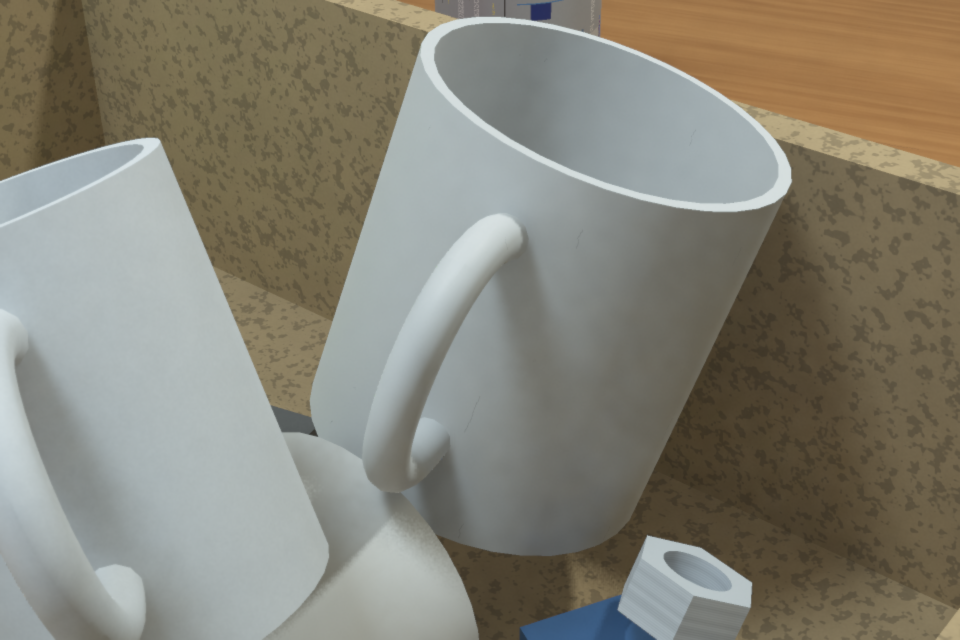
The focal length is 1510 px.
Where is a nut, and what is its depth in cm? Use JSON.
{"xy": [682, 600], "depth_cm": 32.2}
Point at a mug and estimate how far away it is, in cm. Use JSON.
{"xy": [567, 293], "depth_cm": 31.0}
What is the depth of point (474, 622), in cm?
32.7
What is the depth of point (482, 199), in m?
0.307
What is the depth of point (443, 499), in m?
0.340
